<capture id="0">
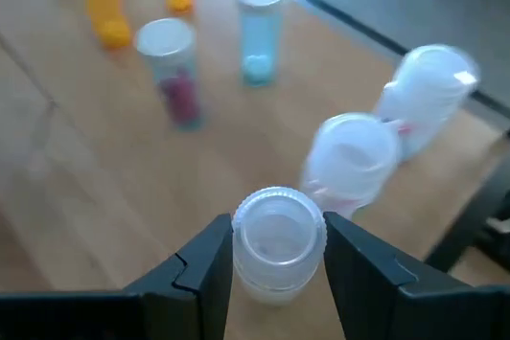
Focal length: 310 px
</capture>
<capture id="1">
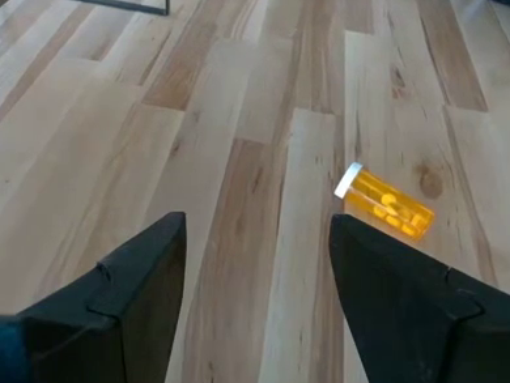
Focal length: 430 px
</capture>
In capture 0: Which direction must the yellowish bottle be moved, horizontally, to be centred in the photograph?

Right.

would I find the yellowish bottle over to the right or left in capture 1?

Right.

